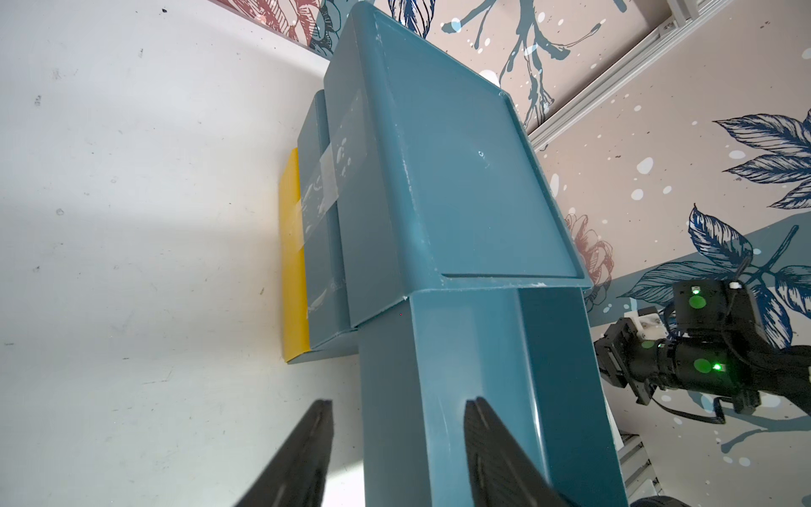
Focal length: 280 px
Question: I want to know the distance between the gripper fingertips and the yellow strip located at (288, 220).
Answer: 25.6 centimeters

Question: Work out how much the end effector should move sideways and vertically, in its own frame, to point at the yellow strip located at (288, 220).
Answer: 12.1 centimeters to the left and 2.5 centimeters down

